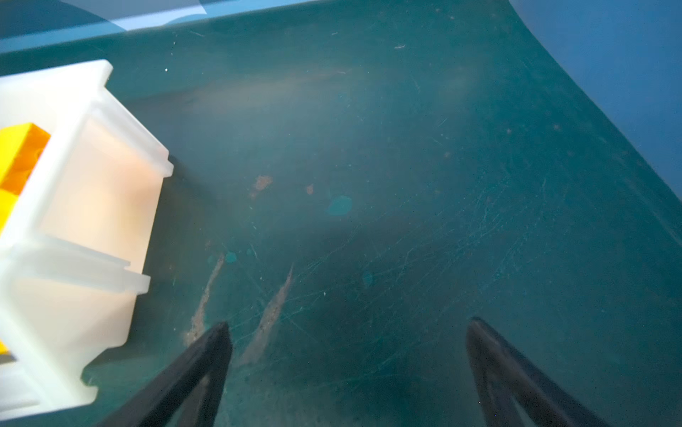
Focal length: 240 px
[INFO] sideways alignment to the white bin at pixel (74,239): Left 5.3 in.
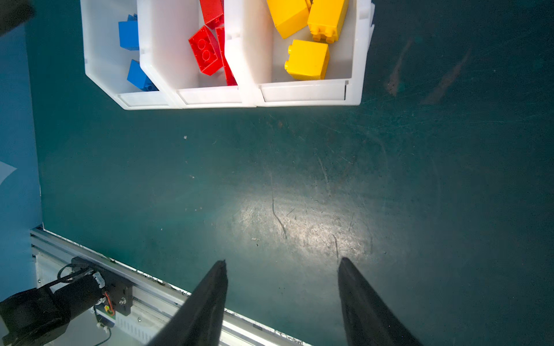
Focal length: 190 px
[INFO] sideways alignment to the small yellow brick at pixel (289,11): Right 0.6 in.
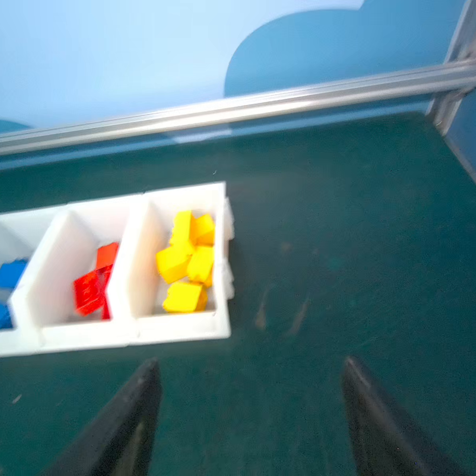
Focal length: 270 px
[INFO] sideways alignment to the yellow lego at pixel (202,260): Left 2.1 in.
